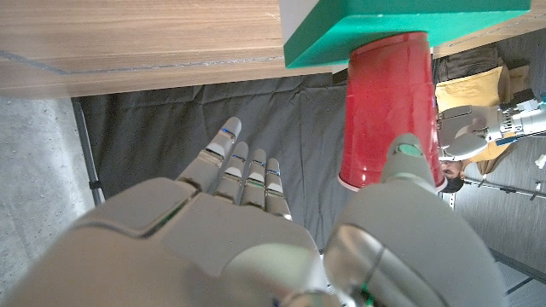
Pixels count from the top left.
**How far is the point at (376,72) from where the picture was taken? Use a full sentence.**
The range from the camera to the point at (376,72) is 15.8 centimeters.

**Looking at this photo, is the point at (367,45) or the point at (263,116) farther from where the picture was taken? Use a full sentence.**
Of the pair the point at (367,45) and the point at (263,116), the one farther out is the point at (263,116).

**Distance, the point at (263,116) to the point at (181,72)? Use a full sentence.**
The straight-line distance between the point at (263,116) and the point at (181,72) is 35.1 centimeters.

**Which is the more faraway one, the point at (59,141) or the point at (171,42)? Use a full sentence.**
Of the point at (59,141) and the point at (171,42), the one sitting further away is the point at (59,141).

**How much distance separates the camera from the point at (181,72)? Use a full sentence.**
From where the picture was taken, the point at (181,72) is about 46.4 centimeters away.

**What's the depth of the point at (82,52) in this frame? Use a full sentence.**
The camera sees the point at (82,52) at a depth of 28.9 centimeters.

